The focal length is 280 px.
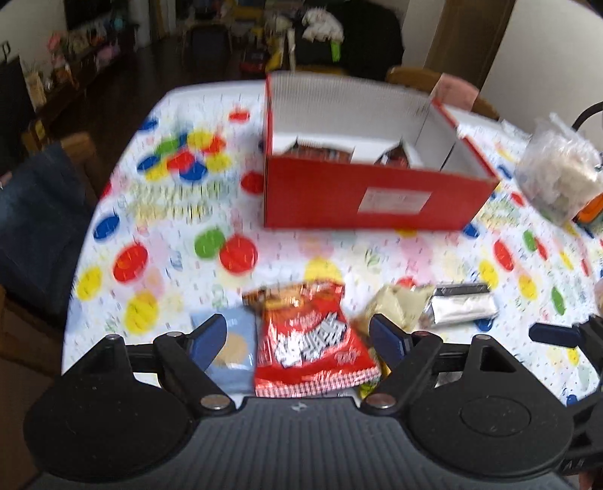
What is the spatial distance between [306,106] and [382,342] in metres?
0.389

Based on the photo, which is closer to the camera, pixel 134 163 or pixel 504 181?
pixel 134 163

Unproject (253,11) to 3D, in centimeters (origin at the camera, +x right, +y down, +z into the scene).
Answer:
(-68.2, -363.4, 308.7)

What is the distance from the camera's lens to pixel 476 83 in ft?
6.413

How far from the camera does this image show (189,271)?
28.4cm

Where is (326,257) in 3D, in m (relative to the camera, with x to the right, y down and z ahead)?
(0.032, 0.007, 0.312)

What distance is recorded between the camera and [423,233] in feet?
1.147

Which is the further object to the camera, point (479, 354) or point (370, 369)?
point (370, 369)

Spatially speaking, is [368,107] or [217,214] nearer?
[217,214]

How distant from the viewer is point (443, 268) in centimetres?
32.3

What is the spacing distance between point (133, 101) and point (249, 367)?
8.346ft

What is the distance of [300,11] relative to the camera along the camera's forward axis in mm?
1530

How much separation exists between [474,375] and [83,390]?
0.107 meters

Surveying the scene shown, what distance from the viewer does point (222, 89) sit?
1.740 feet

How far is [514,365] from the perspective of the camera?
64 millimetres

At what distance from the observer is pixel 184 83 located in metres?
2.090

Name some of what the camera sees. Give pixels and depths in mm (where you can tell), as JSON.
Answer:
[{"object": "red snack bag", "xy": [313, 339], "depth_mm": 226}, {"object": "light blue packet", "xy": [234, 343], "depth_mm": 232}, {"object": "dark garment", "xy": [34, 226]}, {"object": "open red box", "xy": [369, 169], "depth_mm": 251}, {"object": "clear plastic bag", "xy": [558, 177]}]

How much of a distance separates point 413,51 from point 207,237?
92.18 inches
